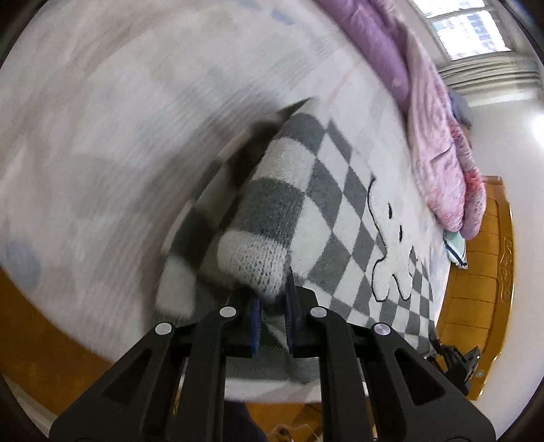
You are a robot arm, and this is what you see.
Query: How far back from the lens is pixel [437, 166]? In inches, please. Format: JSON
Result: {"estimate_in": 22.7}
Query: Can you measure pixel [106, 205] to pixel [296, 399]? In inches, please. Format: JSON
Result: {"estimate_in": 10.7}
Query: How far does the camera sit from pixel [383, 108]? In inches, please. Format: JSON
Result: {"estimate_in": 18.1}
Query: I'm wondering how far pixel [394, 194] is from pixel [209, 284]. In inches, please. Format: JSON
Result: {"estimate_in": 18.6}
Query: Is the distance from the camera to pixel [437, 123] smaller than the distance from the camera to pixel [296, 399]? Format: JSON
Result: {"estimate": false}
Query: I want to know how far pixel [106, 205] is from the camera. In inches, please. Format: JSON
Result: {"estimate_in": 5.4}
